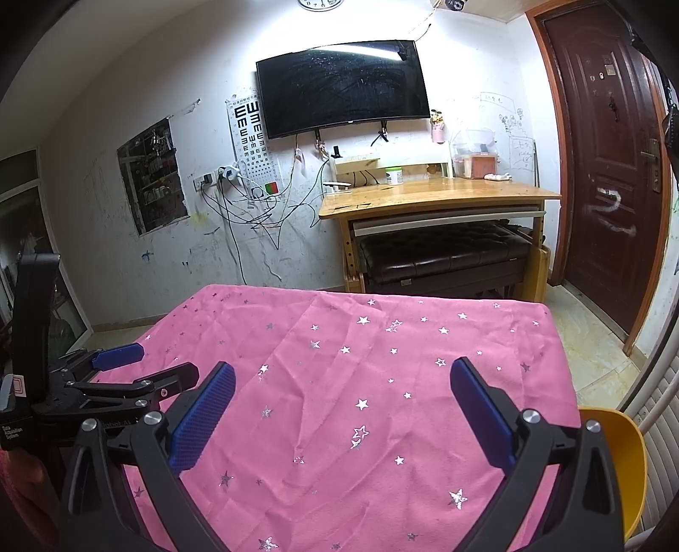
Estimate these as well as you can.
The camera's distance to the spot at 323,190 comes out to 4.9 feet.
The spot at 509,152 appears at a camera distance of 4.4 feet.
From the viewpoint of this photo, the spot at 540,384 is 0.5 feet away.
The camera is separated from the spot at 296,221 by 5.1 feet.
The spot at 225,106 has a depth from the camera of 3.9 feet.
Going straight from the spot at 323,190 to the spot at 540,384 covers 5.0 feet.
